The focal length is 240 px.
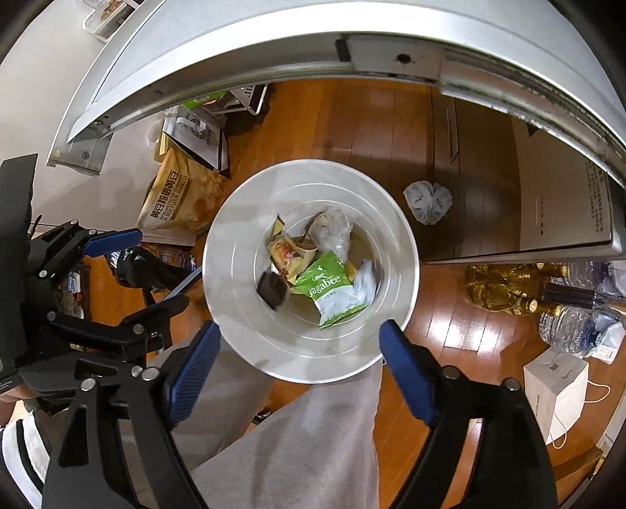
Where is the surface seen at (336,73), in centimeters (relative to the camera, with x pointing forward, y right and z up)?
(6.3, 1.2, 6.4)

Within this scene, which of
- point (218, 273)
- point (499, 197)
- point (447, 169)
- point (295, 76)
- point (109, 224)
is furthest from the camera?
point (109, 224)

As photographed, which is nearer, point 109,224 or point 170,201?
point 109,224

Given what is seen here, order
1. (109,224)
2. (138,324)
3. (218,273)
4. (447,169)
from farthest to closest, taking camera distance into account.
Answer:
(109,224)
(447,169)
(218,273)
(138,324)

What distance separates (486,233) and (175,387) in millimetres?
338

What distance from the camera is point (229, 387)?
0.28 meters

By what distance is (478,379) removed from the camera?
23.85 inches

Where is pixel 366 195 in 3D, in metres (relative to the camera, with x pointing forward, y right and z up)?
(0.287, 0.081, 0.085)

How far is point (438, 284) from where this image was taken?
0.67m

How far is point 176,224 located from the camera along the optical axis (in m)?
0.75

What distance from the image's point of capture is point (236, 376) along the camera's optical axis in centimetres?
30.4

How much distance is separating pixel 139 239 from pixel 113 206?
550 mm

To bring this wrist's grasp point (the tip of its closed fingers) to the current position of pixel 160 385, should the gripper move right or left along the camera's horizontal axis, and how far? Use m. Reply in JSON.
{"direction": "left", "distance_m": 0.052}

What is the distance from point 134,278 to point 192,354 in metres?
0.79

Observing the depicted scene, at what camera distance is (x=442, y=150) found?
0.50 metres

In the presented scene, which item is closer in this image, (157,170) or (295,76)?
(295,76)

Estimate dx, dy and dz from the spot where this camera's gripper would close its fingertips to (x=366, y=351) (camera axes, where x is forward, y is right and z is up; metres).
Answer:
(0.152, 0.080, -0.074)

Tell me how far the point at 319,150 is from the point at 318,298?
23.39 inches

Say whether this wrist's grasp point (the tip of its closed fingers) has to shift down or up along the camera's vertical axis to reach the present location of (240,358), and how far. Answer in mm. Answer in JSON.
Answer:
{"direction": "down", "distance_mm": 102}

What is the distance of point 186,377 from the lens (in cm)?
7.5

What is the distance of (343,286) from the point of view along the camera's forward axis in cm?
40.7

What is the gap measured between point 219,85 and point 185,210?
0.74 meters

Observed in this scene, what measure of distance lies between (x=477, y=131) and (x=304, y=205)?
31.9 centimetres

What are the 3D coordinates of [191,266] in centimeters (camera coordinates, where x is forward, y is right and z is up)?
(91.3, -44.8, -1.1)

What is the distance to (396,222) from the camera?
0.841ft

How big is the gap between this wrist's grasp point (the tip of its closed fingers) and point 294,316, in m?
0.31

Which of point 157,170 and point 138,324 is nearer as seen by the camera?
point 138,324
